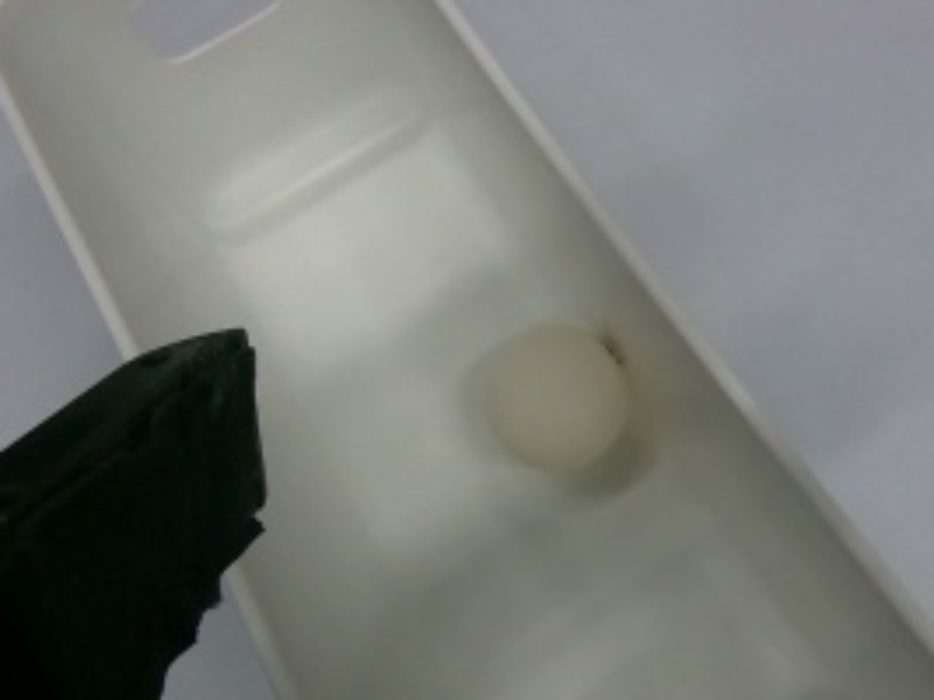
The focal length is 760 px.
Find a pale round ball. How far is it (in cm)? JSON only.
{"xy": [557, 397], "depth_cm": 22.9}
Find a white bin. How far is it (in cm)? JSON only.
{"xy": [792, 495], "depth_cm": 13.7}
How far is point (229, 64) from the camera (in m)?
0.228
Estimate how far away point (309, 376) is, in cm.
24.3
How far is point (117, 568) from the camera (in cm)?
6.4
